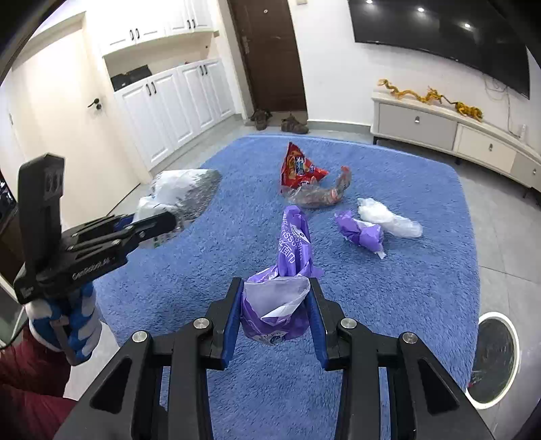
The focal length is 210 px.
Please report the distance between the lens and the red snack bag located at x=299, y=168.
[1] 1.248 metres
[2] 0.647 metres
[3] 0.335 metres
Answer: 3
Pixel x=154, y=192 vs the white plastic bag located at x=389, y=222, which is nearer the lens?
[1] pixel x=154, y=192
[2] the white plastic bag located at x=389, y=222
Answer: 1
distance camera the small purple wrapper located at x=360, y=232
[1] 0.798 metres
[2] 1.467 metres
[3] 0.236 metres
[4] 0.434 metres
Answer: 3
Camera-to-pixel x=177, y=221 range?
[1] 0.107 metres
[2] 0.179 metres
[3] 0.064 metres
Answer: 2
